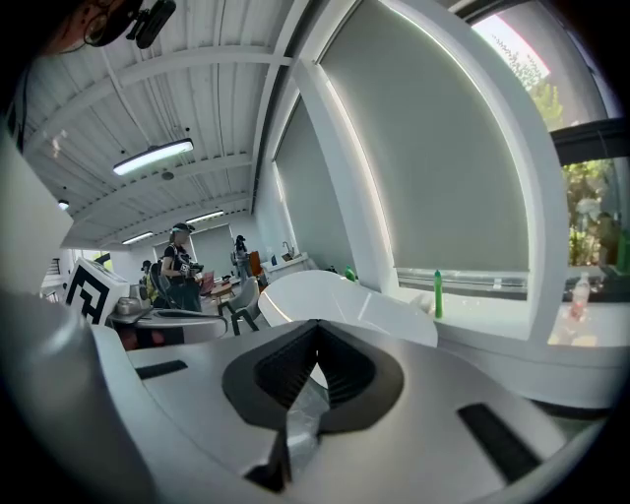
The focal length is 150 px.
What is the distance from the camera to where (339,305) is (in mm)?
1221

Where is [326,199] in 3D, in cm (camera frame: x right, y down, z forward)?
(8.8, -48.3, 139.2)

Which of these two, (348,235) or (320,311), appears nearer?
(348,235)

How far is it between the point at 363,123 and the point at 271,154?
1.822m

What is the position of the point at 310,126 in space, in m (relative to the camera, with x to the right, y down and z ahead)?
(-0.065, -1.204, 1.214)

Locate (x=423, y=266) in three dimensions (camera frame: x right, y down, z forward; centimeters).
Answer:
(61.7, 9.8, 75.2)

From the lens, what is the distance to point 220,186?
2.974m

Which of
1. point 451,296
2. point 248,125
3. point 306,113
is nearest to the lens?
point 451,296

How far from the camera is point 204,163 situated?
194.5cm

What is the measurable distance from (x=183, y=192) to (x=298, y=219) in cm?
284.6

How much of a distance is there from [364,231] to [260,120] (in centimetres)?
190.3

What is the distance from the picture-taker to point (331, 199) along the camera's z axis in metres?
1.330

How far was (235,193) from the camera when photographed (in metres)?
3.624

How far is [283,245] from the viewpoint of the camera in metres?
1.986

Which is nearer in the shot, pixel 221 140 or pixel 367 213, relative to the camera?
pixel 367 213

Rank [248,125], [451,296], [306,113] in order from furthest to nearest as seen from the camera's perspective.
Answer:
[248,125], [306,113], [451,296]

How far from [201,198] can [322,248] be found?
352.3 centimetres

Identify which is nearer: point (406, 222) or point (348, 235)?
point (406, 222)

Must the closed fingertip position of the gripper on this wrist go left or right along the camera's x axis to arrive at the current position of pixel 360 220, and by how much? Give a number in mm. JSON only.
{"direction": "right", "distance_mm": 274}

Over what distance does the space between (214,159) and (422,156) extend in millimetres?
2903

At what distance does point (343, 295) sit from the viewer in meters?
1.153

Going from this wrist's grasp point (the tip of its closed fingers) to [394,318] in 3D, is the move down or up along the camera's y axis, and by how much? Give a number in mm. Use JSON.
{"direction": "down", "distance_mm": 323}

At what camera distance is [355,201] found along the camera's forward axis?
872 millimetres

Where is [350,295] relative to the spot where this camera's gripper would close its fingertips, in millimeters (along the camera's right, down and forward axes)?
(257, 292, 955)

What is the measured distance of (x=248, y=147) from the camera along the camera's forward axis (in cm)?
212.7

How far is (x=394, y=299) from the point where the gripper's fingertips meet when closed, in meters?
0.784

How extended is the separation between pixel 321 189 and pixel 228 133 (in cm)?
174.3
